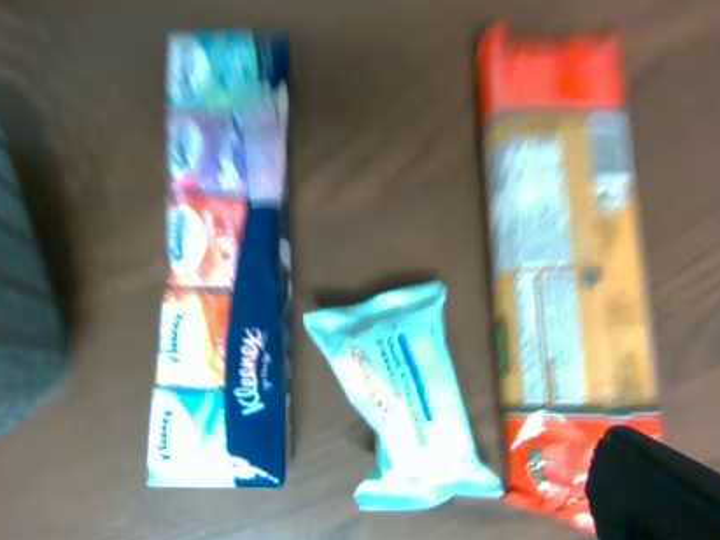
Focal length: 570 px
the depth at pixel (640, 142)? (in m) 0.40 meters
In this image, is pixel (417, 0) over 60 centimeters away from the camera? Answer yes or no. no
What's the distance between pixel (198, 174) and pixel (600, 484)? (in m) 0.27 meters
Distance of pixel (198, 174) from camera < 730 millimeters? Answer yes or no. yes
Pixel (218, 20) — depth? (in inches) 16 inches
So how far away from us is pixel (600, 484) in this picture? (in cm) 10 centimeters
